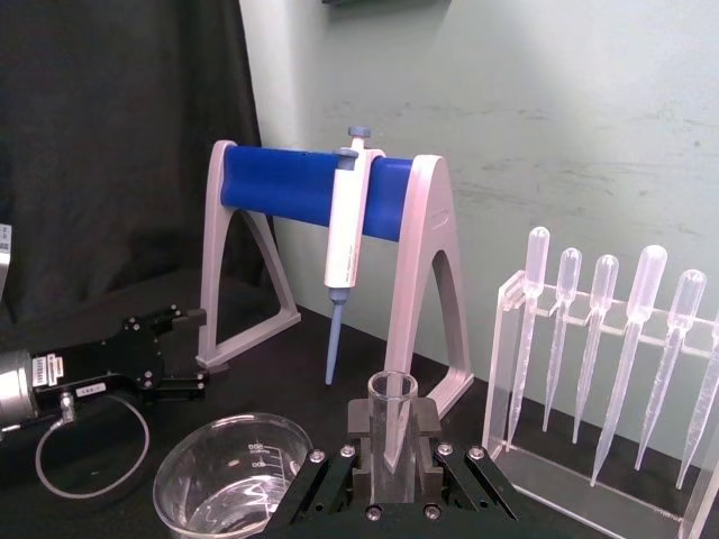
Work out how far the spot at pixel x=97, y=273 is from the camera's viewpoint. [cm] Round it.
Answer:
77 centimeters
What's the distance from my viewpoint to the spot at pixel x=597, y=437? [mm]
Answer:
439 millimeters
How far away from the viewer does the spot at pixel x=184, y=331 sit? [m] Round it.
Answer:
0.65 meters
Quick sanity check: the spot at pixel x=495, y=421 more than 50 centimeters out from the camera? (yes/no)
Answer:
No
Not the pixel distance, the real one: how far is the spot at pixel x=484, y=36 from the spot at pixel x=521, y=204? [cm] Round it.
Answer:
27 centimeters
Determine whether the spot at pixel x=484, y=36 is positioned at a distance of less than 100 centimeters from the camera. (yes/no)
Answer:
Yes
